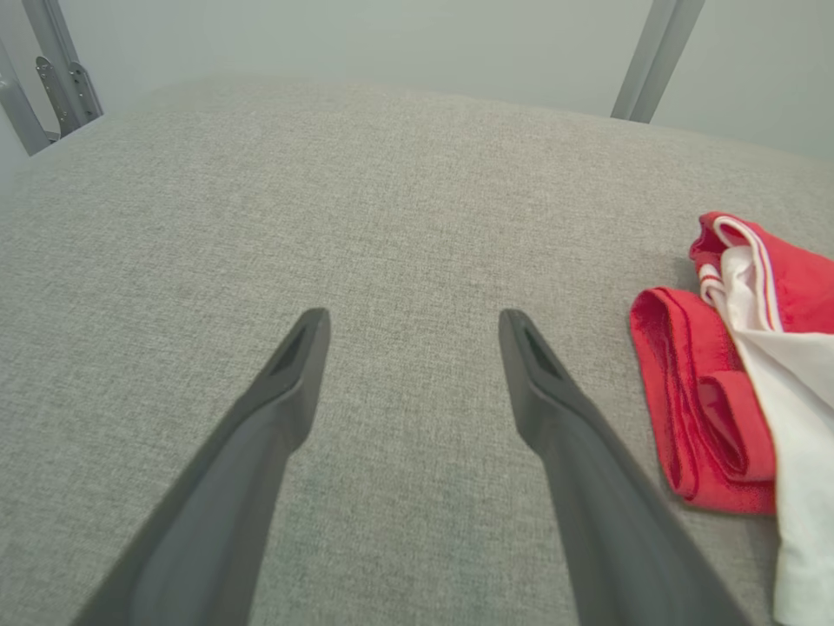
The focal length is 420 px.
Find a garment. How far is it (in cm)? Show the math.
Location: (704, 409)
Opposite edges: (680, 290), (729, 511)
Size in the image = √((729 - 680)² + (511 - 290)²) = 226 px
Physical size ≈ 8.5 cm
Depth = focal length · physical size / size in the image = 420 · 8.5 / 226 = 15.8 cm
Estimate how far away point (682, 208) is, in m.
0.261
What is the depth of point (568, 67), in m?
0.649
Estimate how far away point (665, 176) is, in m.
0.292
